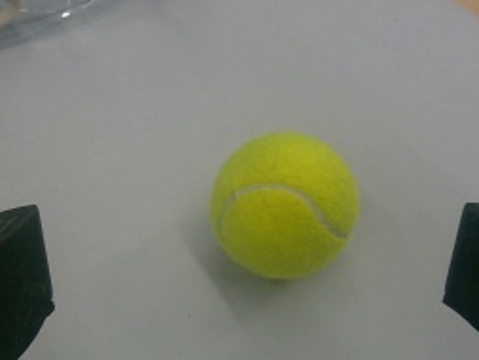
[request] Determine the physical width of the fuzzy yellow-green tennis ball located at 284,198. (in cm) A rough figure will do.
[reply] 6 centimeters
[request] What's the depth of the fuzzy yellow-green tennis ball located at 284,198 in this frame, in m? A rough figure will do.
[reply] 0.16 meters
